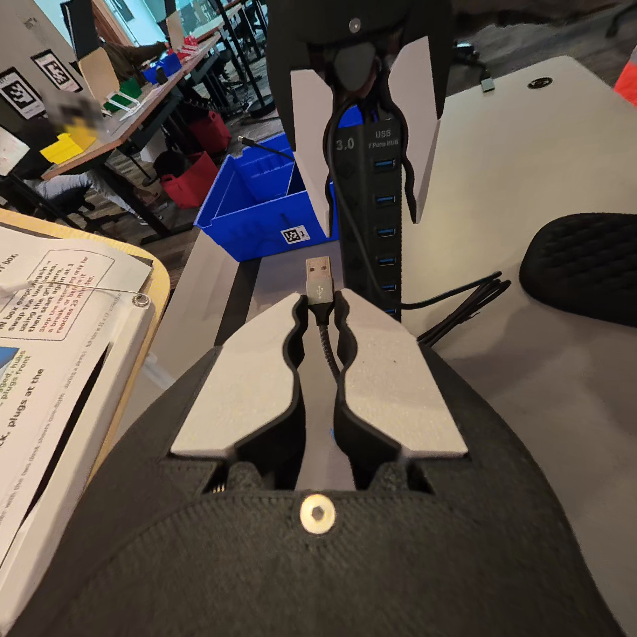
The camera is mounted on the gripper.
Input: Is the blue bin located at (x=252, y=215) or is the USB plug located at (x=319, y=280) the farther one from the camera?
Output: the blue bin
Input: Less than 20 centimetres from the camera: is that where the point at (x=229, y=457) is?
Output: yes
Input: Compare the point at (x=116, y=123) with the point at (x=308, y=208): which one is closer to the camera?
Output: the point at (x=308, y=208)
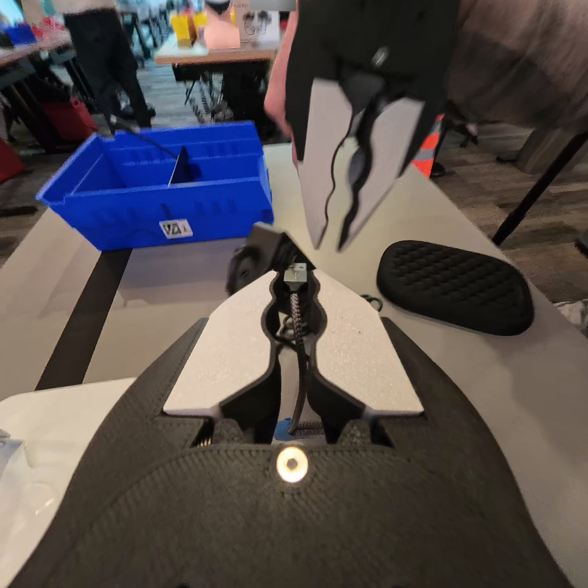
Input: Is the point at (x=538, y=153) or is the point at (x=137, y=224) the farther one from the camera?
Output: the point at (x=538, y=153)
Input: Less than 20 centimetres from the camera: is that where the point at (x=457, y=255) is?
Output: no
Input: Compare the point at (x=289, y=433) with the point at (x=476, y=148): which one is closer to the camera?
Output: the point at (x=289, y=433)
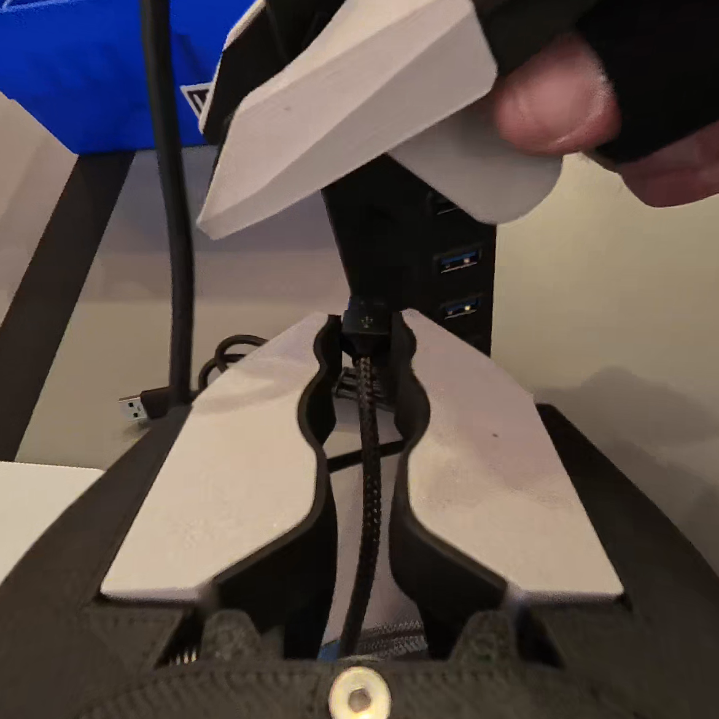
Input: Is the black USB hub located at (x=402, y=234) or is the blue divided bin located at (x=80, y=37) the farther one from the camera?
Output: the blue divided bin
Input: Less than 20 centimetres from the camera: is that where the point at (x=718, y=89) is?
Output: yes
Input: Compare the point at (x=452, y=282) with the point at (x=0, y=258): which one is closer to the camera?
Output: the point at (x=452, y=282)
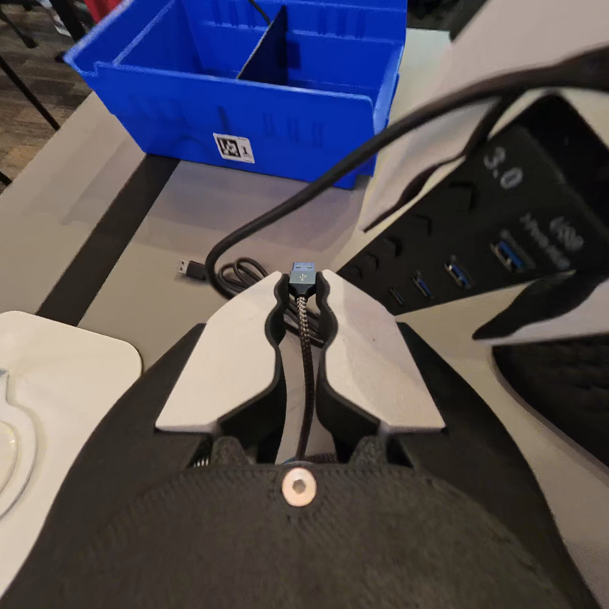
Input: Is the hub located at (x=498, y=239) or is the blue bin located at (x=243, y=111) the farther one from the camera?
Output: the blue bin
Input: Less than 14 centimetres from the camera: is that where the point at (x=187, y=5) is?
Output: no
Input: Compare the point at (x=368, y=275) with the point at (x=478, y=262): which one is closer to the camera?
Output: the point at (x=478, y=262)
